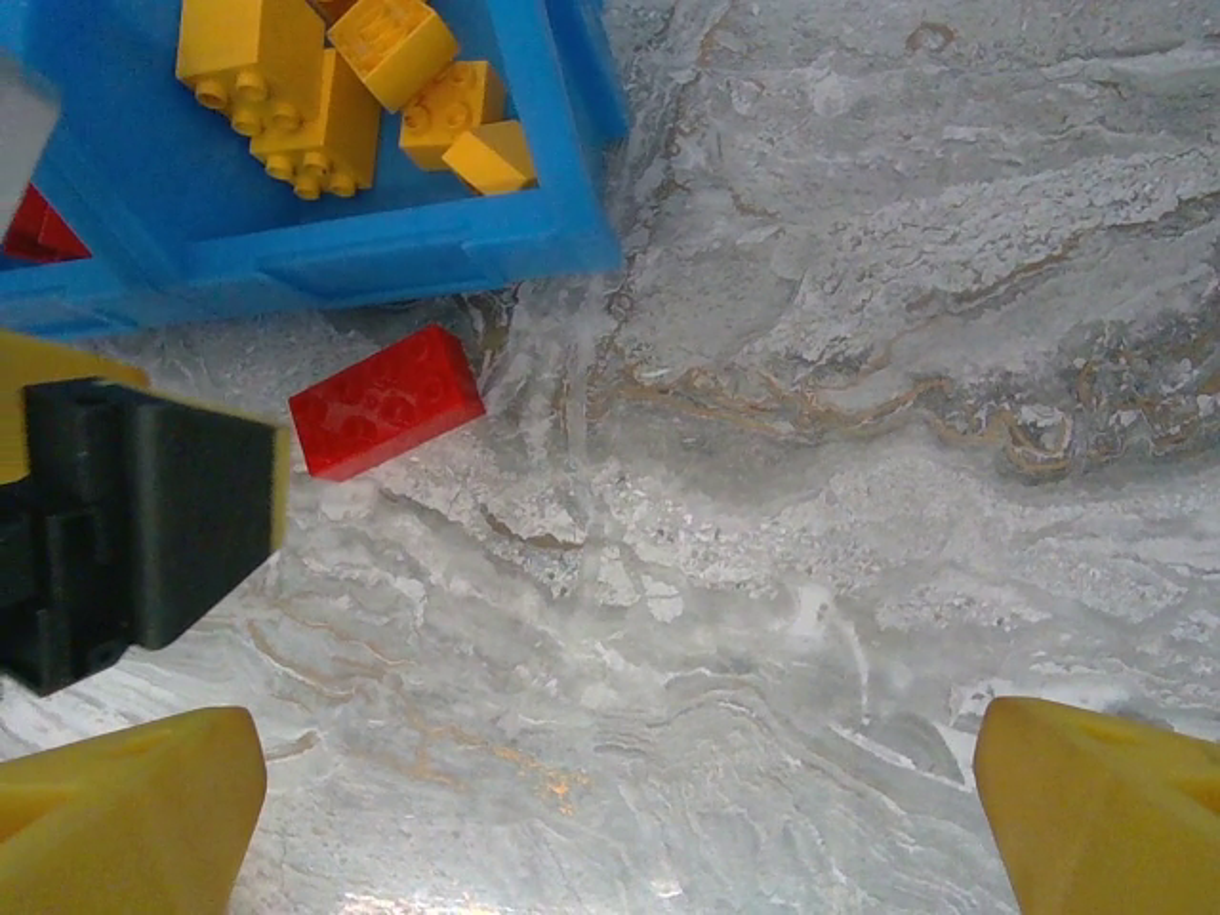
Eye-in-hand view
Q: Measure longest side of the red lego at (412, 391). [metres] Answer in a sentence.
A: The real-world length of the red lego at (412, 391) comes to approximately 0.066 m.
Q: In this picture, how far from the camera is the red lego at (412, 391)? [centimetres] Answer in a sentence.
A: The z-distance from the camera to the red lego at (412, 391) is 25.8 cm.
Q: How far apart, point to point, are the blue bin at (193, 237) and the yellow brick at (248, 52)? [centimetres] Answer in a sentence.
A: Between the blue bin at (193, 237) and the yellow brick at (248, 52), the distance is 6.2 cm.
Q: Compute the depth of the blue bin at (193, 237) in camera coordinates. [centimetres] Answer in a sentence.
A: Seen from the camera, the blue bin at (193, 237) lies at a depth of 24.8 cm.
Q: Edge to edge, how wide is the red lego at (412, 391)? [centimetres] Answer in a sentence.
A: The red lego at (412, 391) is roughly 3.6 cm across.
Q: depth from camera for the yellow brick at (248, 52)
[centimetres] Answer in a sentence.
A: The yellow brick at (248, 52) appears at a camera distance of 23.3 cm.
